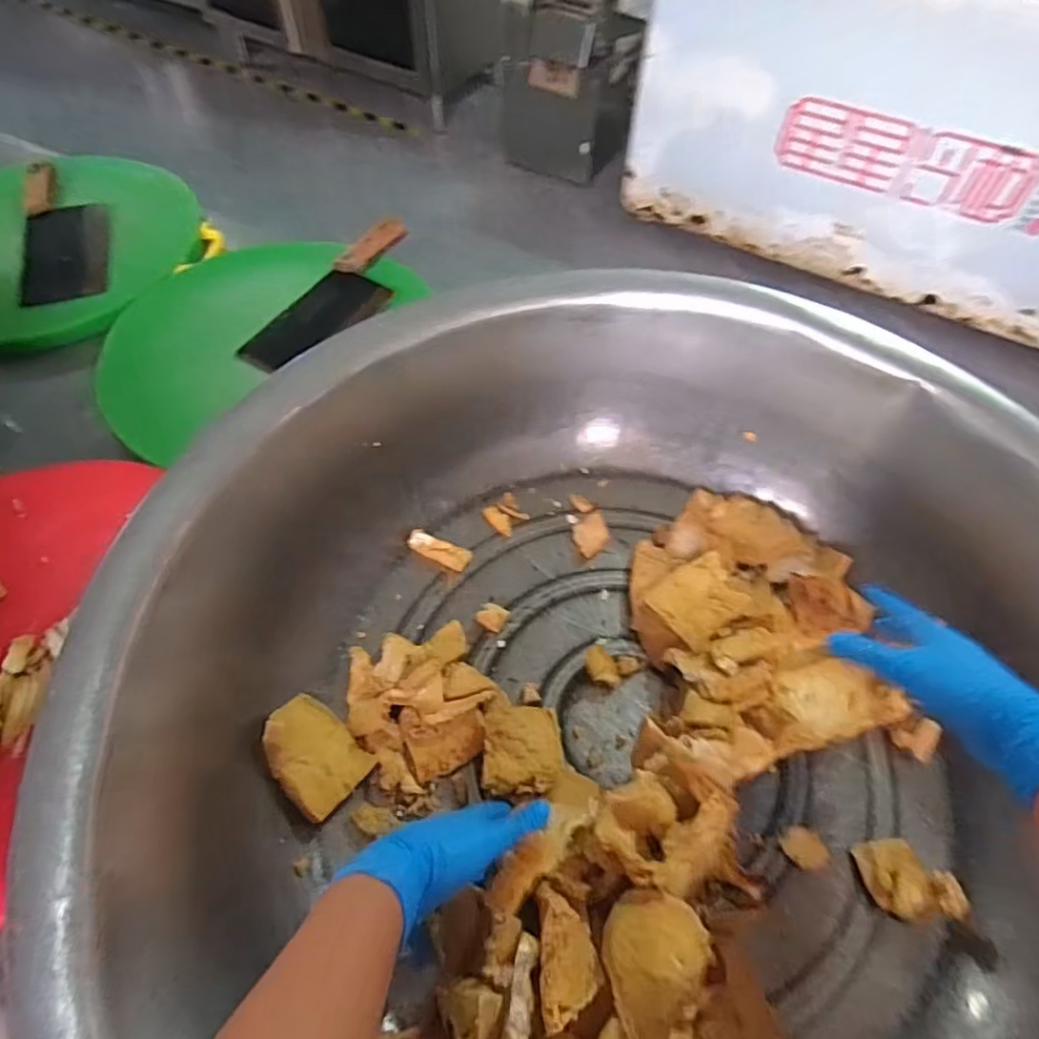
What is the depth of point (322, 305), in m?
0.779
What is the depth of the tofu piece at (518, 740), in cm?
49.8
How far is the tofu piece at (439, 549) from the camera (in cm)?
59.9
